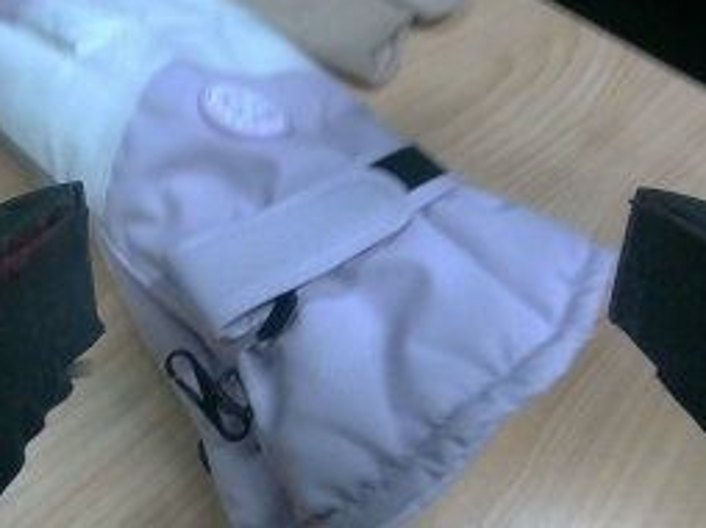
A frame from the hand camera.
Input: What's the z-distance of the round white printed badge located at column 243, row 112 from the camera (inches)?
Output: 7.2 inches
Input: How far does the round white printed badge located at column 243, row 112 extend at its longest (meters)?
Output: 0.028 meters
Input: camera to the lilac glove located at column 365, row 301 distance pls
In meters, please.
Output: 0.151 meters
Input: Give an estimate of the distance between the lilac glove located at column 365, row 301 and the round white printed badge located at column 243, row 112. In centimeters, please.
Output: 6.9 centimeters
